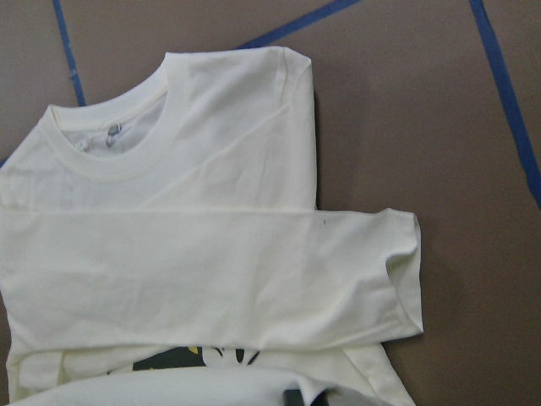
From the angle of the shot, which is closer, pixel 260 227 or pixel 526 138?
pixel 526 138

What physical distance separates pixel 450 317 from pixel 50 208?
427 mm

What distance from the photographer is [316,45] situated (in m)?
0.34

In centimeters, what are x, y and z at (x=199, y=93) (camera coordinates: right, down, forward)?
(-7.0, -10.4, 37.7)

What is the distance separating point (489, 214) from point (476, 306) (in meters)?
0.07

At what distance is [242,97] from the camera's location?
362mm

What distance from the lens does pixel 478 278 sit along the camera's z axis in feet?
0.99

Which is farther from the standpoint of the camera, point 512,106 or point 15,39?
point 15,39

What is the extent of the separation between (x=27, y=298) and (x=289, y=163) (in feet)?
1.14

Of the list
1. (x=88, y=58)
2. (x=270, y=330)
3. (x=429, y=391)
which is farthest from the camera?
(x=88, y=58)

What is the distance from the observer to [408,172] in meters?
0.32

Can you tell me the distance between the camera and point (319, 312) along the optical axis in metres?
0.34

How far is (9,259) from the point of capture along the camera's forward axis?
462mm

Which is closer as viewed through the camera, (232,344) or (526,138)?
(526,138)

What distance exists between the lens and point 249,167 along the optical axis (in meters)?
0.36

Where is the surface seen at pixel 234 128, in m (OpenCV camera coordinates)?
(-0.035, -0.068, 0.365)

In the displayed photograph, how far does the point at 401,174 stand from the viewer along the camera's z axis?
0.32 meters

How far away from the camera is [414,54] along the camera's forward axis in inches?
12.45

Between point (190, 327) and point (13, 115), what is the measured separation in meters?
0.34

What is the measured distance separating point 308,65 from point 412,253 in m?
0.18

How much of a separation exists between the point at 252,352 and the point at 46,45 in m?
0.41

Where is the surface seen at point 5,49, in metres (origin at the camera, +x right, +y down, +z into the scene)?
(-0.327, -0.187, 0.477)

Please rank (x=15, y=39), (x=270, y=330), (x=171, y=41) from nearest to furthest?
(x=270, y=330) → (x=171, y=41) → (x=15, y=39)
